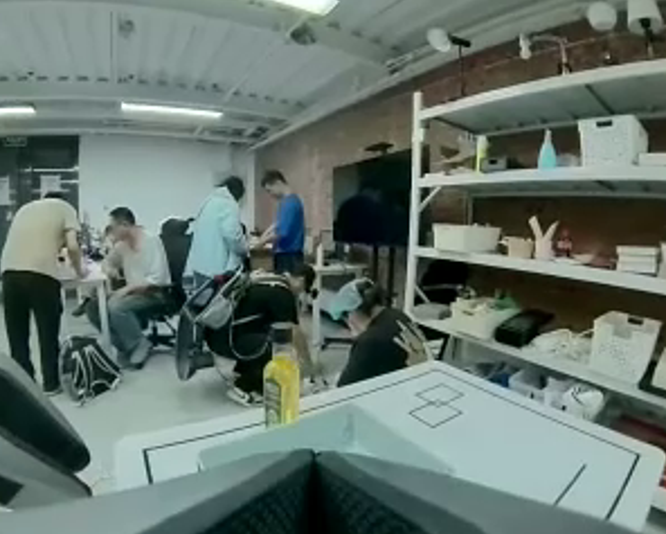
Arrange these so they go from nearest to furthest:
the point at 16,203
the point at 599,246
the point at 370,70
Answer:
the point at 599,246
the point at 370,70
the point at 16,203

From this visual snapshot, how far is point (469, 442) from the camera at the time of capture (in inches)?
21.29

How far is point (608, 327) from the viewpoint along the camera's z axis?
3.814ft

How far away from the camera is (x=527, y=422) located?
0.59 m

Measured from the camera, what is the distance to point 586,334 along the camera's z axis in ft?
4.58

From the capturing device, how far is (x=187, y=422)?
1812mm

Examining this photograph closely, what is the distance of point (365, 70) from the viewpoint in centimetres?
332.3

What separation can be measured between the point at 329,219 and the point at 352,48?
6.182 ft

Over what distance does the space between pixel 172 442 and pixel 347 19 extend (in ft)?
10.33

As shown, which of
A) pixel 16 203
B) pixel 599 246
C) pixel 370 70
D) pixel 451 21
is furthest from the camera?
pixel 16 203

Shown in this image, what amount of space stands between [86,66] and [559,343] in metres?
4.74

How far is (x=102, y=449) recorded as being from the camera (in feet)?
4.72

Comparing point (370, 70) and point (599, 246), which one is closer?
point (599, 246)

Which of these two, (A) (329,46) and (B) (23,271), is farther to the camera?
(A) (329,46)

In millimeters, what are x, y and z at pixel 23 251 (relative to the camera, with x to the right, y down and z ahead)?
(-2048, -137, 1766)

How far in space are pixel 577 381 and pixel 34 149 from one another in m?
6.59

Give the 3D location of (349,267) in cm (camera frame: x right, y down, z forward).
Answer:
(16.7, -0.1, 331.5)

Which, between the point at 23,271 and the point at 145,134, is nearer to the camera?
the point at 23,271

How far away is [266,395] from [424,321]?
1.64 meters

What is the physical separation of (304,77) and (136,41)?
1.88 meters

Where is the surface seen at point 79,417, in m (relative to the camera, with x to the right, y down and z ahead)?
(-1.568, 0.923, 1.671)

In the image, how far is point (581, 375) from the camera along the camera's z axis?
4.121ft

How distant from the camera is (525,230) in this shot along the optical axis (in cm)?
210.1
